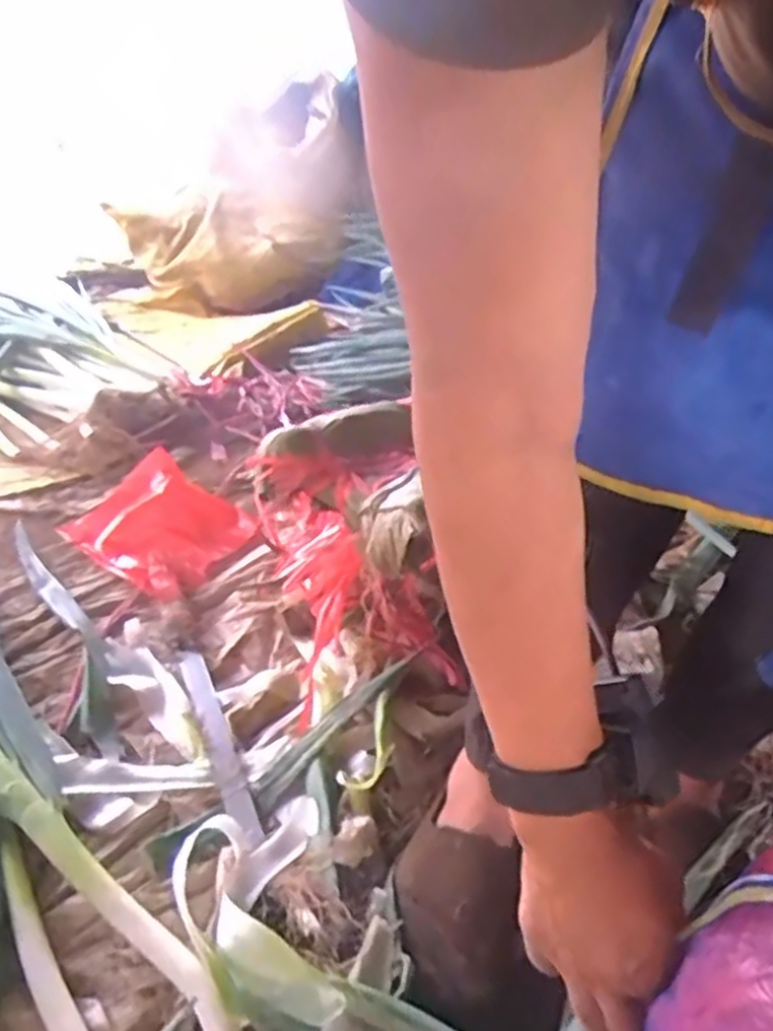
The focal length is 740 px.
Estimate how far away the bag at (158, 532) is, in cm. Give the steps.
Edge pixels: (59, 532), (257, 527)
Real span ≈ 28.0 cm
Span in the image = √((257 - 59)² + (532 - 527)²) = 198 px
Distance = focal length · real span / span in the image = 740 · 28.0 / 198 = 104.6 cm
